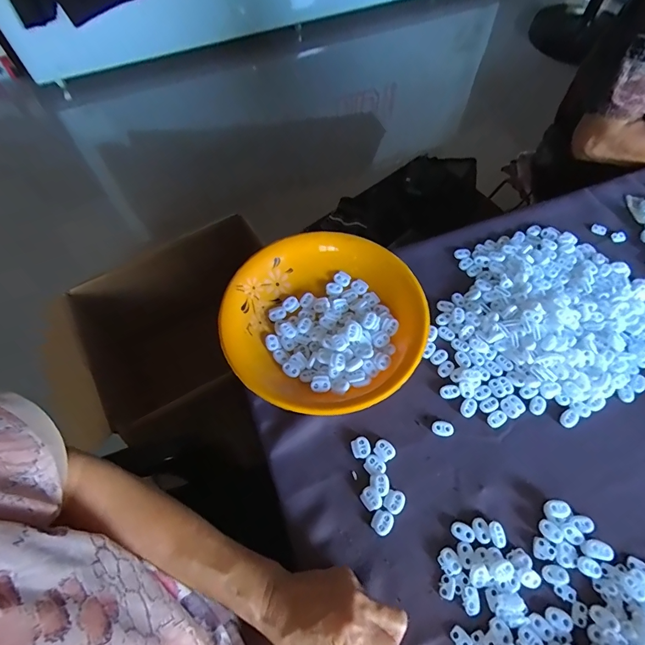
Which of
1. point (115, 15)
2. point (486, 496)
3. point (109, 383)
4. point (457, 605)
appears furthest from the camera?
point (115, 15)

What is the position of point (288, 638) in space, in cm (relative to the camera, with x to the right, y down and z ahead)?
(-2.7, 25.2, 31.2)

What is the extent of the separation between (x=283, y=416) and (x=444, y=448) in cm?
18.0

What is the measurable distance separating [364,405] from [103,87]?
2456mm

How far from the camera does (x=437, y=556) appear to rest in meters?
0.379

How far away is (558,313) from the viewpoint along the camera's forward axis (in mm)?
482

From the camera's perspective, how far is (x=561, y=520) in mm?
387

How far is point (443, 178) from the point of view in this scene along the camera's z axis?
83.3 cm

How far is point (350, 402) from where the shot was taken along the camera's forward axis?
0.424 m

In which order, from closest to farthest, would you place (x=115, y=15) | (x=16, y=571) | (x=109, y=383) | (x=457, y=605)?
1. (x=16, y=571)
2. (x=457, y=605)
3. (x=109, y=383)
4. (x=115, y=15)

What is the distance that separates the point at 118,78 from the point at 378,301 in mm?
2188

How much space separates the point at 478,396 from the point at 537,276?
195 mm

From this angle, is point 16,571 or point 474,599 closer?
point 16,571

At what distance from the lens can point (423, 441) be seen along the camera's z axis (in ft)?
1.417

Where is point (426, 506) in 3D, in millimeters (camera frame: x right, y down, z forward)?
(106, 188, 399)

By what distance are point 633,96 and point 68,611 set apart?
2.989 ft

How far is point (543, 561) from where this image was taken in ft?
1.231

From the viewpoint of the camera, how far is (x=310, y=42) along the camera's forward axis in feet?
7.287

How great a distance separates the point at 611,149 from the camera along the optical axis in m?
0.666

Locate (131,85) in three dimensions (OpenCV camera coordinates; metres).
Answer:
(-0.994, -1.231, 2.027)

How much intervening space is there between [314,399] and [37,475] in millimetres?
252

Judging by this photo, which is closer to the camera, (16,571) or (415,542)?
(16,571)
